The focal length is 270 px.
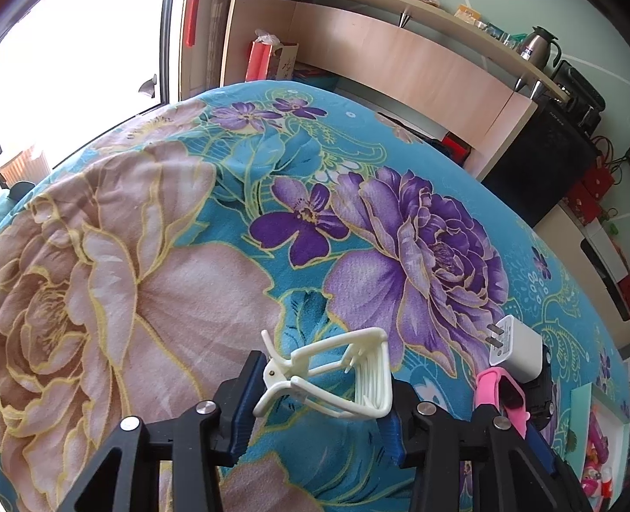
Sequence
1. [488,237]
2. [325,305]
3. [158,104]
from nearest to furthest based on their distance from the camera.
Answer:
[325,305] < [488,237] < [158,104]

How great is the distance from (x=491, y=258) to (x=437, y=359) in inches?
5.62

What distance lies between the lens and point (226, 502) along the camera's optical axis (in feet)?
0.25

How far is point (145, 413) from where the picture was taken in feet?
0.30

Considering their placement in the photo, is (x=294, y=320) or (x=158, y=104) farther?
(x=158, y=104)

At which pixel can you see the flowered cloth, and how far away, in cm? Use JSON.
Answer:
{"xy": [136, 286], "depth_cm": 12.5}

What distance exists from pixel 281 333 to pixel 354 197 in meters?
0.13

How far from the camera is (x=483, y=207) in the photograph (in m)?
0.28

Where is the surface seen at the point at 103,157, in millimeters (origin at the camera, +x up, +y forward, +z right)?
(94, 166, -183)

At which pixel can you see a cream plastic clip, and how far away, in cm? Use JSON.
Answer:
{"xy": [334, 383], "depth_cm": 12.5}

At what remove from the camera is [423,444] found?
0.185 feet

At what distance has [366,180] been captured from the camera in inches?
9.14

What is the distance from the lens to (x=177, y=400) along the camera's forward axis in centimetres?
9.9

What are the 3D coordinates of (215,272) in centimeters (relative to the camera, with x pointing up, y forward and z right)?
(-0.9, 14.5, -5.7)

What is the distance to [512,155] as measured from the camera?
0.85m

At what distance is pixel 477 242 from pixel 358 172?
0.14 metres

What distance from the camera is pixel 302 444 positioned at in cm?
10.2

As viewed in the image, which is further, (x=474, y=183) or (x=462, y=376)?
(x=474, y=183)

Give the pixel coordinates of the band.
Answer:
(503, 394)

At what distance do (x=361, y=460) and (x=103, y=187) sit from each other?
245 mm
